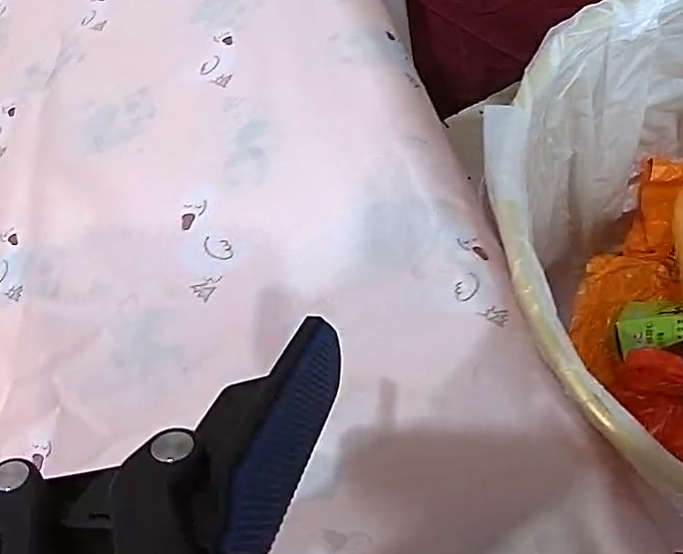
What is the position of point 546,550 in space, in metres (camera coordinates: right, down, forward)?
(0.052, 0.079, 0.155)

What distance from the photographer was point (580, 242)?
33.6cm

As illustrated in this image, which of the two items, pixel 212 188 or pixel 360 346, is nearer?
pixel 360 346

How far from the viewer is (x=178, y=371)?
0.199m

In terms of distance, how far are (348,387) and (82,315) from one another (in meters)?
0.103

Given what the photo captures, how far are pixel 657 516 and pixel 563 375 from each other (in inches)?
2.15

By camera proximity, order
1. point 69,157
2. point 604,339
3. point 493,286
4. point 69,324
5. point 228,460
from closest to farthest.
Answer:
1. point 228,460
2. point 493,286
3. point 69,324
4. point 69,157
5. point 604,339

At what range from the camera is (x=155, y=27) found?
27.3cm

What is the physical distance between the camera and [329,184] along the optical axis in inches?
8.57

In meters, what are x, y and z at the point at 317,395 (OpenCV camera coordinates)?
(-0.005, 0.022, 0.114)

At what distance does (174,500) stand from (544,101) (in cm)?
19.0

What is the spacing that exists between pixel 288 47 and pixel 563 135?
0.127m

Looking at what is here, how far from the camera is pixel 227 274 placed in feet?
0.689

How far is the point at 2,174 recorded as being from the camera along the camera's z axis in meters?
0.252

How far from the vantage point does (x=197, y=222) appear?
0.222 meters

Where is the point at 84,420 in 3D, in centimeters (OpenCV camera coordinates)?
(-9.1, 5.2, 19.6)

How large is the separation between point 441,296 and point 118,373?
0.113m

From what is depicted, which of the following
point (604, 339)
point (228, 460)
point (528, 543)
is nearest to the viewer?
point (228, 460)

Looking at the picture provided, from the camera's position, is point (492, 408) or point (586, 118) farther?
point (586, 118)

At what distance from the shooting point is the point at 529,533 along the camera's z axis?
6.20 inches

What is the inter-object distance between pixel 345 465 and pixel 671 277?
20.8cm

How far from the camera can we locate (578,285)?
1.080 feet

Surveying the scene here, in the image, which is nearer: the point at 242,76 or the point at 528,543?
the point at 528,543
